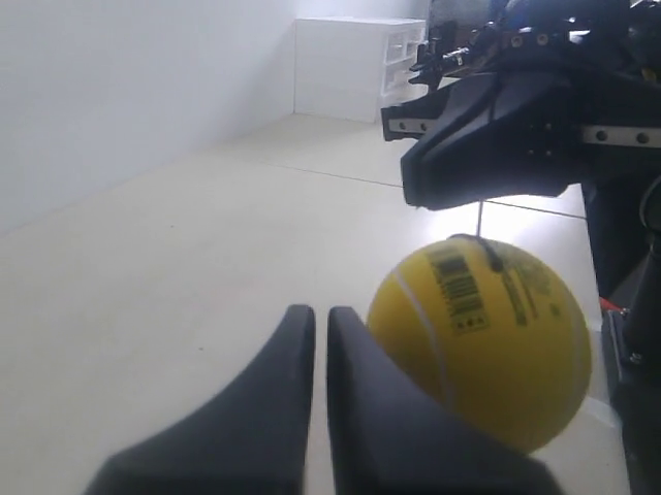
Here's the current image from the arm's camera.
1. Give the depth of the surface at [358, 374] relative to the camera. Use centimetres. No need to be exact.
8 centimetres.
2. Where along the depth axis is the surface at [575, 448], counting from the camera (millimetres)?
375 millimetres.
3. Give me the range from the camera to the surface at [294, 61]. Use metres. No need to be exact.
1.27 metres.
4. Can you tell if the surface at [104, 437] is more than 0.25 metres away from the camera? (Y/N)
Y.
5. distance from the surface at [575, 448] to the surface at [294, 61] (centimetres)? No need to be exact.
110 centimetres.
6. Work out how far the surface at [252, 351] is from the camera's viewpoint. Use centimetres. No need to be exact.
46 centimetres.
